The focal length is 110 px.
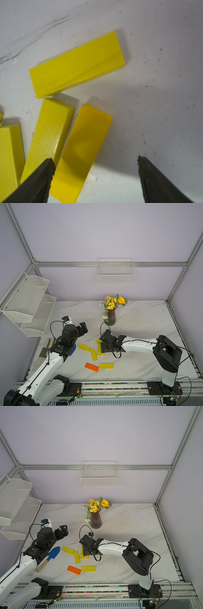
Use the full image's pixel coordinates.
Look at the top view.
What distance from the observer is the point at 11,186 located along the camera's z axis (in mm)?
121

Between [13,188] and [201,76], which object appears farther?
[13,188]

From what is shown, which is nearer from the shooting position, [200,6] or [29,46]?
[200,6]

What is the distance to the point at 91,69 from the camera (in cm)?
10.2

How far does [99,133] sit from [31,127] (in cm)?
8.4

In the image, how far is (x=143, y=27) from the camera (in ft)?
0.35

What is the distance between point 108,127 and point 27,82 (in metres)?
0.10

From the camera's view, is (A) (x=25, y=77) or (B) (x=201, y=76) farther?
(A) (x=25, y=77)

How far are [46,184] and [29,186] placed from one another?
23 mm

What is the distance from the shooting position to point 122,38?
0.11 m

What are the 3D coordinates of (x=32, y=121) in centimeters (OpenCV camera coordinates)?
(-8.0, 2.2, 12.8)

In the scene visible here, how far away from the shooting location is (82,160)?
0.10m

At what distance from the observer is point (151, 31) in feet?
0.35

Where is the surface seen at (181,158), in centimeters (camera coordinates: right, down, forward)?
(7.0, 4.7, 10.7)

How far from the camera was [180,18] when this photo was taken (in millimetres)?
102

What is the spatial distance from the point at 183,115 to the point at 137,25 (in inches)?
3.38

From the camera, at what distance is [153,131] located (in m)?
0.11
